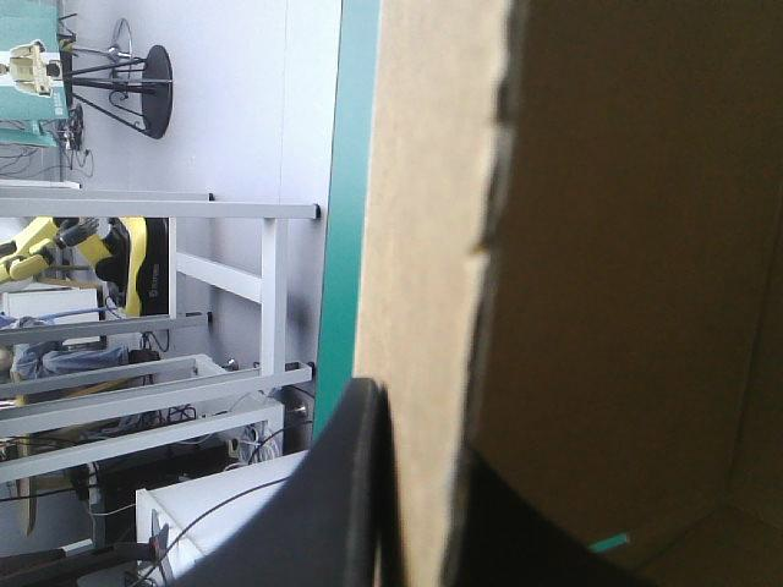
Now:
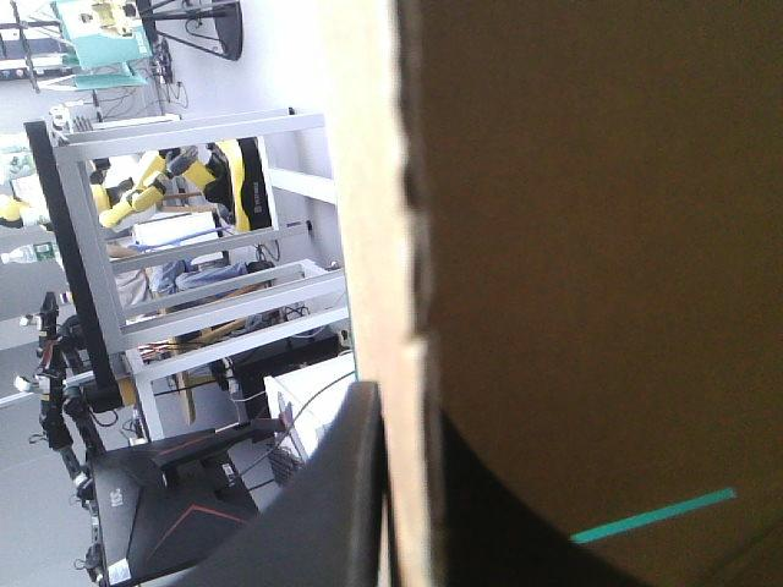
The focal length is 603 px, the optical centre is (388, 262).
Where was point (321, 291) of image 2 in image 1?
[215, 394]
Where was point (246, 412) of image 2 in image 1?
[105, 532]
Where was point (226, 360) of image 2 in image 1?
[93, 465]
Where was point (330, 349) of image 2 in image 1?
[216, 461]
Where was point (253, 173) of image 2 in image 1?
[156, 254]
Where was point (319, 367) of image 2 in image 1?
[206, 482]
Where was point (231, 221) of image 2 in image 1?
[120, 303]
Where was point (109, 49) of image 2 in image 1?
[20, 104]
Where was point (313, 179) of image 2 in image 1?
[224, 268]
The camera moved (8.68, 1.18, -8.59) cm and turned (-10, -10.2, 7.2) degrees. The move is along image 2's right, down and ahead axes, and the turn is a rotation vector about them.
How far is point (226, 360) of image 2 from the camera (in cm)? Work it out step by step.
Match in image 1: (93, 465)
Lens distortion: small
Without the rotation = (93, 465) rotated by (10, 10.2, -7.2) degrees = (244, 369)
Disparity in x = 244 − 226 = 18 px
Pixels from centre = 244 − 388 = -144 px
Depth = (focal length × move right − pixels from centre × move ahead) / disparity = (603 × 8.68 − (-144) × (-8.59)) / 18 = (5234.04 − 1236.96) / 18 = 3997.08 / 18 = 222.1 cm
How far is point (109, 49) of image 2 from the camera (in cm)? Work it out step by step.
Match in image 1: (20, 104)
Lens distortion: small
Without the rotation = (20, 104) rotated by (10, 10.2, -7.2) degrees = (117, 46)
Disparity in x = 117 − 109 = 8 px, too small to triangulate
Depth by eye ≈ 326.3 cm
